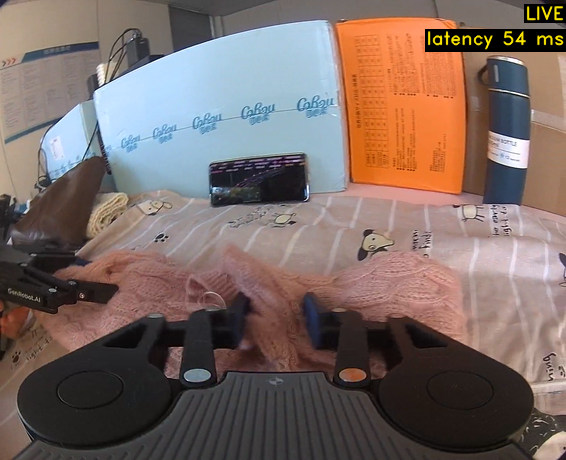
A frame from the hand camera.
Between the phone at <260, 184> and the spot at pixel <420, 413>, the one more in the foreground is the spot at pixel <420, 413>.
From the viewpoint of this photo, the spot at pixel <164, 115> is 39.3 centimetres away.
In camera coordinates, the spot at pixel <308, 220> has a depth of 32.7 centimetres.
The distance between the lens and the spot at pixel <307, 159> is 38.5 centimetres.
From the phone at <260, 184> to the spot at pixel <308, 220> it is 11.1 centimetres.
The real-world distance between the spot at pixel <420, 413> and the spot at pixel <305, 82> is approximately 38.6 centimetres.
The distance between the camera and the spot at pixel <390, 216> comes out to 29.8 centimetres.
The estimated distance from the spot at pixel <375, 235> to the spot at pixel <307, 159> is 19.5 centimetres.
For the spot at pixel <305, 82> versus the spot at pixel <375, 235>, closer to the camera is the spot at pixel <375, 235>.
